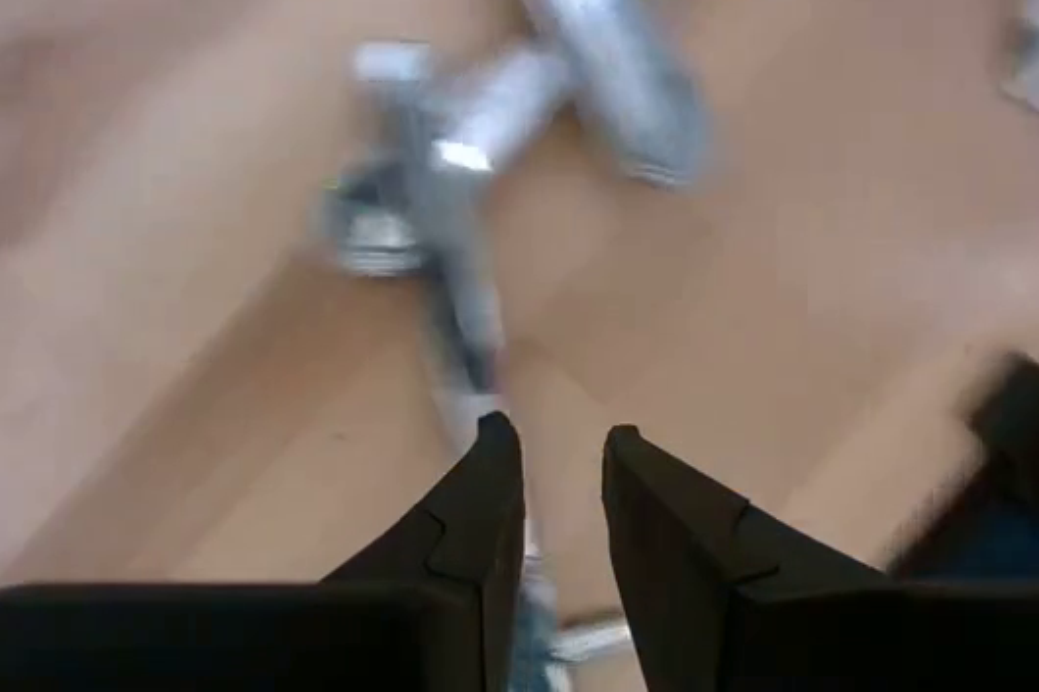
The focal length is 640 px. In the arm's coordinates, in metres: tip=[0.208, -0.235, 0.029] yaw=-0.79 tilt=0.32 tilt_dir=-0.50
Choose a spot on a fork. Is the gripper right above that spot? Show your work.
Fork: at (455, 300)
Where the gripper would land: (500, 394)
Error right in the picture ≈ -0.010 m
Error up in the picture ≈ 0.023 m
Picture right, in the arm's axes = (cos(yaw), sin(yaw)) = (cos(-0.79), sin(-0.79)) = (0.704, -0.710)
Picture up, in the arm's axes = (-sin(yaw), cos(yaw)) = (0.710, 0.704)
Move = error right × picture right + error up × picture up = -0.010 × (0.704, -0.710) + 0.023 × (0.710, 0.704) = (0.009, 0.023) m
Target = tip + move = (0.208, -0.235) + (0.009, 0.023) = (0.217, -0.212) m
Length of the move = √(0.009² + 0.023²) = 0.025 m
Lined up (within 0.02 m)? 0.025 ≥ 0.02, so no
